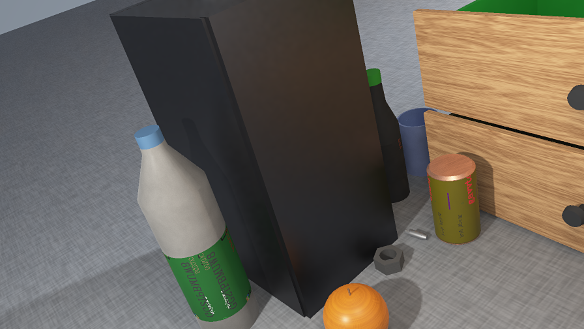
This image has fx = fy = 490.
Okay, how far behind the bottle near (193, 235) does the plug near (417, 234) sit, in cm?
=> 15.8 centimetres.
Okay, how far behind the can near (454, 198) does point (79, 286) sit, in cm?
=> 19.8 centimetres.
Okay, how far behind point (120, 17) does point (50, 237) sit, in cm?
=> 42.4 centimetres.
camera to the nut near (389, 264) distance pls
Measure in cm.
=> 70.3 centimetres.
